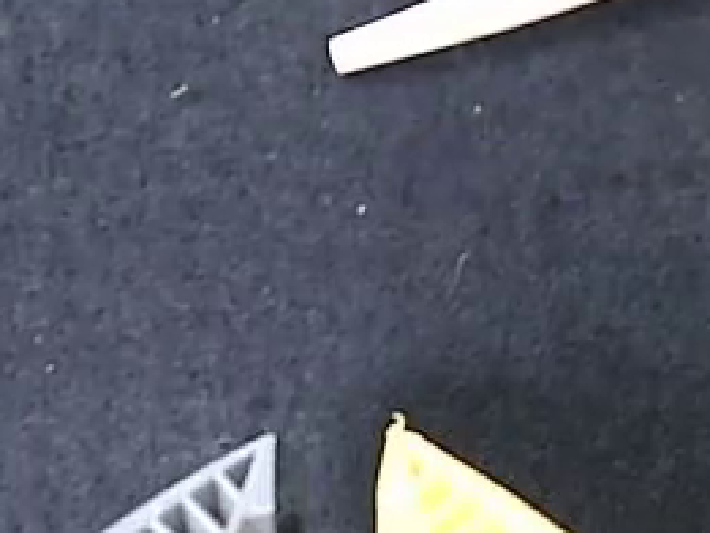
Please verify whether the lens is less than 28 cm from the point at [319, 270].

Yes.

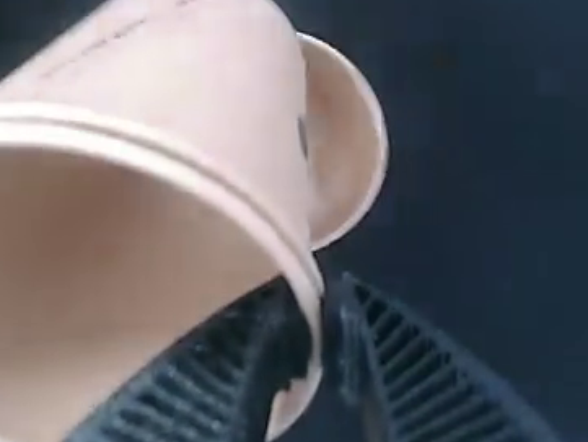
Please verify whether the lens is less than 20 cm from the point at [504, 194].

No.

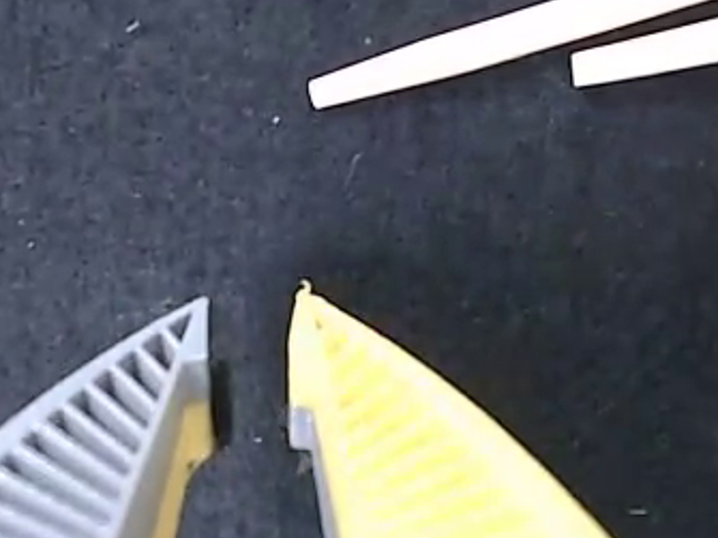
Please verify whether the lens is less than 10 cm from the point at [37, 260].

No.

